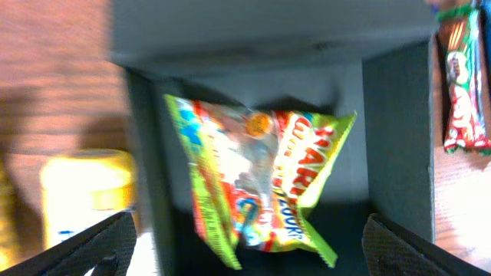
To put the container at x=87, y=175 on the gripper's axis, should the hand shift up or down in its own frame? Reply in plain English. Move the gripper down.
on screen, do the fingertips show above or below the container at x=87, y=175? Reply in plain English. The fingertips appear below the container at x=87, y=175 in the photo.
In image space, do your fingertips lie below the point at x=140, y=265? No.
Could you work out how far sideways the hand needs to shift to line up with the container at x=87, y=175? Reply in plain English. Approximately 10.5 cm left.
